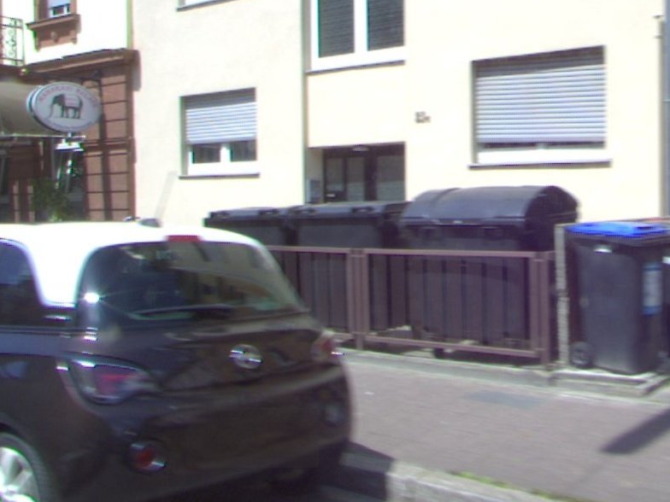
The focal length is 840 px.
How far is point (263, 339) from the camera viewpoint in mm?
4264

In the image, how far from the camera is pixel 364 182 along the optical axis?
41.5ft

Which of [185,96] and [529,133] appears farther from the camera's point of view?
[185,96]

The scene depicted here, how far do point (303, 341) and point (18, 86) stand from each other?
44.6 ft

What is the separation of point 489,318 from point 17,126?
1147cm

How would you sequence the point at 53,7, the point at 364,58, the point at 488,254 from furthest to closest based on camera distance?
the point at 53,7
the point at 364,58
the point at 488,254

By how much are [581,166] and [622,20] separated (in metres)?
1.69

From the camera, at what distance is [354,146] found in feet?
41.5

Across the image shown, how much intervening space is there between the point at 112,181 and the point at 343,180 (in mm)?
5085

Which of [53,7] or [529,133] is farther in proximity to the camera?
[53,7]

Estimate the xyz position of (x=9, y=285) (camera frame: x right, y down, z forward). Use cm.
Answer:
(-137, 14, 410)

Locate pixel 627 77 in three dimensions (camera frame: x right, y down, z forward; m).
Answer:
(3.27, -1.89, 8.97)

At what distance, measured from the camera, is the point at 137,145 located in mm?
15937

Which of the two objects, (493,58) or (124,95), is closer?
(493,58)

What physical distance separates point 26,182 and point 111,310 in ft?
50.1

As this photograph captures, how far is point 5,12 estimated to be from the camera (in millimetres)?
18719

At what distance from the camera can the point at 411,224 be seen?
23.9ft

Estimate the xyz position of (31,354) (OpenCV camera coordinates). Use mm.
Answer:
(-1242, 415, 3967)

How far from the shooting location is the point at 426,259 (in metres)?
7.18

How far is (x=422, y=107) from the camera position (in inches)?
439

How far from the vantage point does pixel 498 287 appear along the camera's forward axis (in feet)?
22.0

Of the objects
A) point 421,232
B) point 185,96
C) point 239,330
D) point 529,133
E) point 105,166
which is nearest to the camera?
point 239,330

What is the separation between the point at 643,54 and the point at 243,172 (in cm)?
710
